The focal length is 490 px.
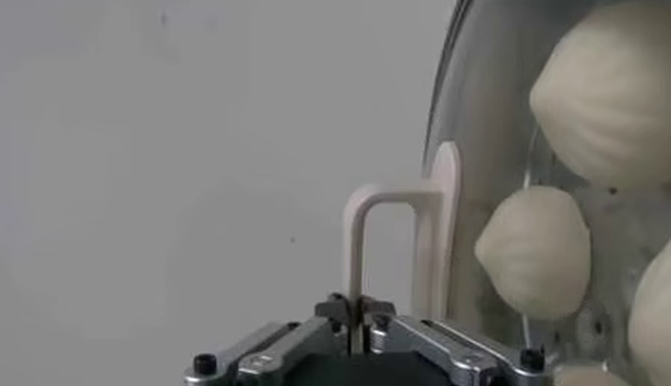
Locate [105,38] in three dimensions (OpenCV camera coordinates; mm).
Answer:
(-230, -154, 486)

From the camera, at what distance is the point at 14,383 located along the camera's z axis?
1.756 ft

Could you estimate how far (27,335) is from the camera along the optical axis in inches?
20.77

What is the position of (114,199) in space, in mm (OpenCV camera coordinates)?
(-230, 6, 509)

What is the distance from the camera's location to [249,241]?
0.518 m

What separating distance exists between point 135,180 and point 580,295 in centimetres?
41.9

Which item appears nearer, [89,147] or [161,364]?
[89,147]

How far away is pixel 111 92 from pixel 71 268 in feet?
0.629

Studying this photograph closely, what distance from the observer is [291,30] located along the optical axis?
48.2cm

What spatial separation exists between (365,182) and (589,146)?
11.93 inches

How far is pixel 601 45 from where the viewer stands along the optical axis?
228mm

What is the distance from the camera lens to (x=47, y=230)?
51.2 centimetres

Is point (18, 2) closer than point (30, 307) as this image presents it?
Yes

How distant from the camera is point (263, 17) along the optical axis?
47.7 cm

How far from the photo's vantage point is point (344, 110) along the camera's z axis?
501 millimetres

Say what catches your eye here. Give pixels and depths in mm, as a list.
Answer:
- lid handle (383, 227): 527 mm

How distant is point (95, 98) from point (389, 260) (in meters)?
0.348

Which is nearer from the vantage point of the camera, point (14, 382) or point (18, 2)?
point (18, 2)
